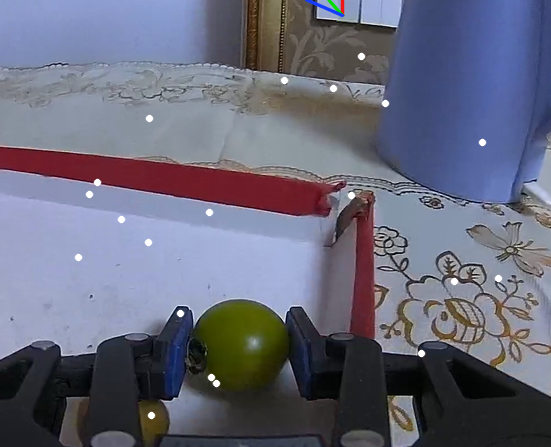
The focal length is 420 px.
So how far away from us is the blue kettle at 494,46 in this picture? 9.5 inches.
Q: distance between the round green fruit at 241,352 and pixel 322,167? 8.6 inches.
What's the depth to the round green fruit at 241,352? 4.8 inches.
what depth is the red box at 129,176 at 9.1 inches.
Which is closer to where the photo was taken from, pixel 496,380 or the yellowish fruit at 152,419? Pixel 496,380.
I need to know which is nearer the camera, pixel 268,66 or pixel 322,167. Pixel 322,167.
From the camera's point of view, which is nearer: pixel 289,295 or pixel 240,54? Pixel 289,295.
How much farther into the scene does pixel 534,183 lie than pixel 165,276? 3.4 inches.
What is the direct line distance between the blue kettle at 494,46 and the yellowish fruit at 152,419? 11.3 inches.
